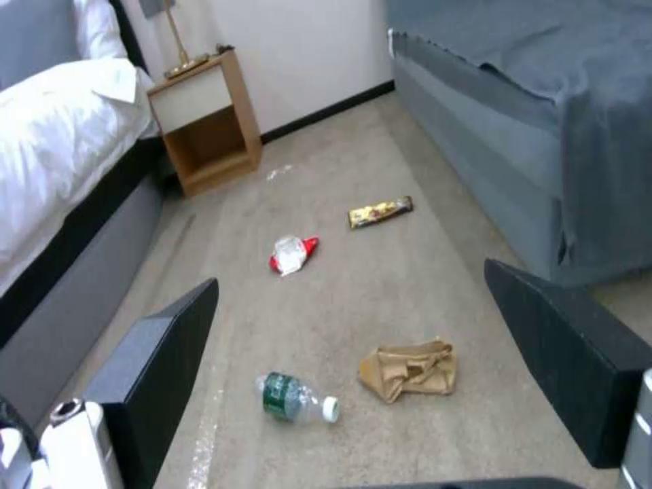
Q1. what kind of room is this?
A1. a bedroom

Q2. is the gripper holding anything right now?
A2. no, it's empty

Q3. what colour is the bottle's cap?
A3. white

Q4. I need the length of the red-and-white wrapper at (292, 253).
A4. 12.2 cm.

